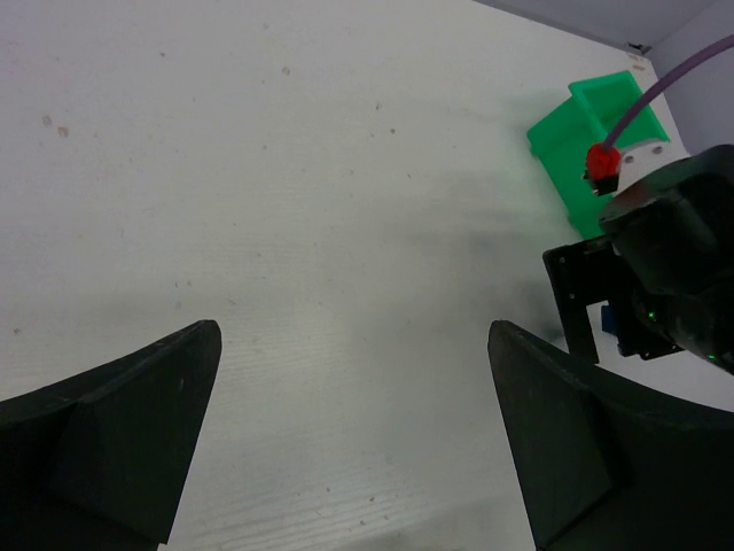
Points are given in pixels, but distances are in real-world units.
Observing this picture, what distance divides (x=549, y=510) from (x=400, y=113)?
0.40 m

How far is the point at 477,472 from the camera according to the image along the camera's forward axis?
34.9cm

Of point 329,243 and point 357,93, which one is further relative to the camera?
point 357,93

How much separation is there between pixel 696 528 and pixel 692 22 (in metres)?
0.91

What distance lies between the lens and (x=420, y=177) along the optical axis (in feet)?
1.40

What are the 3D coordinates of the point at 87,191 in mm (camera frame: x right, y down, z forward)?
(-187, -57, 288)

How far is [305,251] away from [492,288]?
185mm

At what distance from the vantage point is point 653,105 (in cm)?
69.6

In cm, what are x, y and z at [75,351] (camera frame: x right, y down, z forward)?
(-17.4, 4.2, 25.7)

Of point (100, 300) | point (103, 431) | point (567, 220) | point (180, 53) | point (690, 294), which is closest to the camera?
point (103, 431)

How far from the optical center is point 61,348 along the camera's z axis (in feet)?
0.84

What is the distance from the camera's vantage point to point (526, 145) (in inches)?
20.34

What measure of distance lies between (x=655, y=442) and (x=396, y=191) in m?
0.36

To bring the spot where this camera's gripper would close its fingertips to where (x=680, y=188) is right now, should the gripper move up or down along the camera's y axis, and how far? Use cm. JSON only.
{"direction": "up", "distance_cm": 7.0}

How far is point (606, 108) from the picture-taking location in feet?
1.70

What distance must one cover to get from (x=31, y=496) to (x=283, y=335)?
0.817ft

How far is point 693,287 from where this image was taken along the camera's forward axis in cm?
23.6

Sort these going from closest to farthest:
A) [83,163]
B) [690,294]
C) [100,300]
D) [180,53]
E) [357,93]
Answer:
[690,294], [100,300], [83,163], [180,53], [357,93]

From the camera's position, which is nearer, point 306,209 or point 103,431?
point 103,431

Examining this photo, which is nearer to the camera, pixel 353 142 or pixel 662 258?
pixel 662 258

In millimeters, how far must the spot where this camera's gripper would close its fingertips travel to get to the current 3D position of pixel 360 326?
198

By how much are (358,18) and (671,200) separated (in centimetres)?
36.3

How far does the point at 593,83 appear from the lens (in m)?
0.47

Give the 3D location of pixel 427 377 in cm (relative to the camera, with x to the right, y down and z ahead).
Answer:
(4.2, 7.8, 35.7)

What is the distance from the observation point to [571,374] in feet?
0.31

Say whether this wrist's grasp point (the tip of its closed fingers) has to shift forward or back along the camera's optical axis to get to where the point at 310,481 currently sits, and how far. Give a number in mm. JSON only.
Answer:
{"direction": "forward", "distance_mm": 144}

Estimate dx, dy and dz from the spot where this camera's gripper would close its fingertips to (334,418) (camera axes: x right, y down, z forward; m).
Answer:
(-0.020, 0.073, 0.165)
